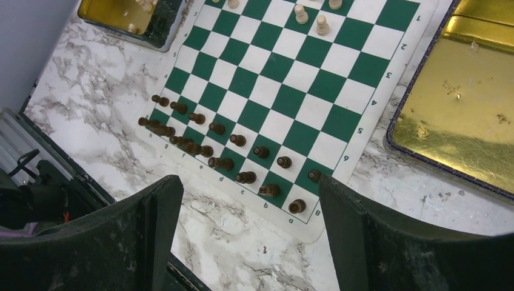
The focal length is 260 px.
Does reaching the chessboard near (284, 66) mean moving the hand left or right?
Right
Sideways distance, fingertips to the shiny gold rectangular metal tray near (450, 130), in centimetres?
Right: 21.1 centimetres
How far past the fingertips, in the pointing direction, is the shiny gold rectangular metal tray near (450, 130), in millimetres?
Approx. 111 millimetres
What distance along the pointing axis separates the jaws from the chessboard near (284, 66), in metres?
Approx. 0.232 metres
